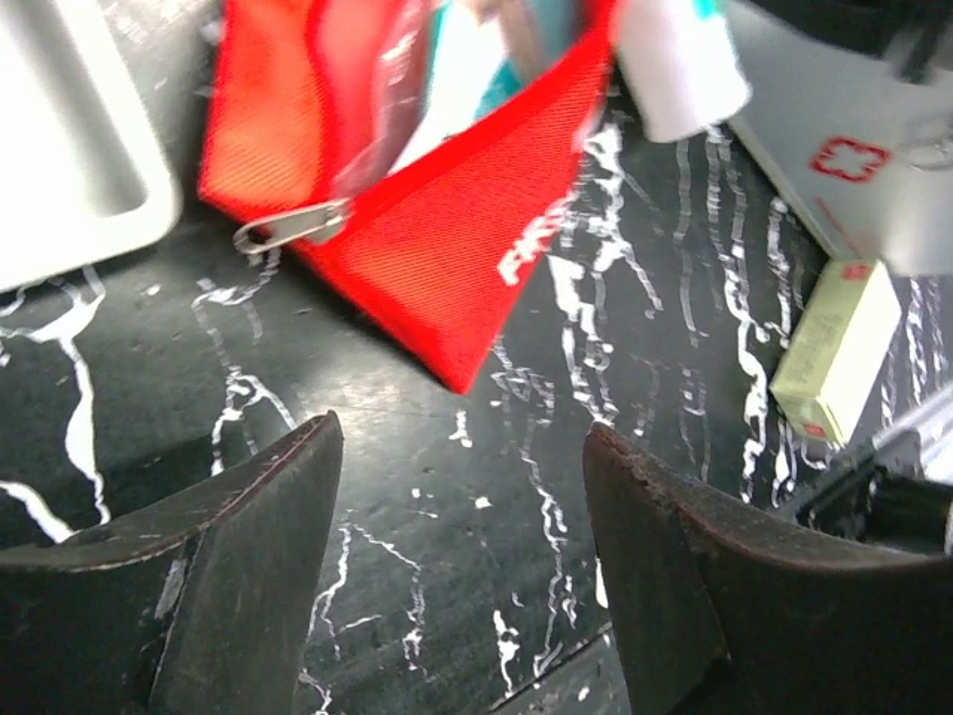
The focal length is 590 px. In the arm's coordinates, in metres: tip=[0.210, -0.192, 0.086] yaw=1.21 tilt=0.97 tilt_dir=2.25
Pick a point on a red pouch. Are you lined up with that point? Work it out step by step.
Red pouch: pixel (438, 246)
Going straight down, the gripper lands at: (339, 401)
Offset right in the picture ≈ 0.019 m
Offset up in the picture ≈ 0.052 m
Picture right, in the arm's axes = (cos(yaw), sin(yaw)) = (cos(1.21), sin(1.21)) = (0.353, 0.936)
Picture up, in the arm's axes = (-sin(yaw), cos(yaw)) = (-0.936, 0.353)
Move = offset right · picture right + offset up · picture up = 0.019 · (0.353, 0.936) + 0.052 · (-0.936, 0.353) = (-0.042, 0.036) m
Target = tip + move = (0.210, -0.192) + (-0.042, 0.036) = (0.168, -0.156) m
Distance to move = √((-0.042)² + 0.036²) = 0.055 m
Lined up (within 0.02 m)? 0.055 ≥ 0.02, so no
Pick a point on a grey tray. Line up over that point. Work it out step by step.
Grey tray: pixel (87, 185)
Going straight down, the gripper lands at: (339, 401)
Offset right in the picture ≈ -0.074 m
Offset up in the picture ≈ 0.066 m
Picture right, in the arm's axes = (cos(yaw), sin(yaw)) = (cos(1.21), sin(1.21)) = (0.353, 0.936)
Picture up, in the arm's axes = (-sin(yaw), cos(yaw)) = (-0.936, 0.353)
Move = offset right · picture right + offset up · picture up = -0.074 · (0.353, 0.936) + 0.066 · (-0.936, 0.353) = (-0.088, -0.046) m
Target = tip + move = (0.210, -0.192) + (-0.088, -0.046) = (0.122, -0.238) m
Distance to move = √((-0.088)² + (-0.046)²) = 0.099 m
Lined up before moving (within 0.02 m)? 0.099 ≥ 0.02, so no
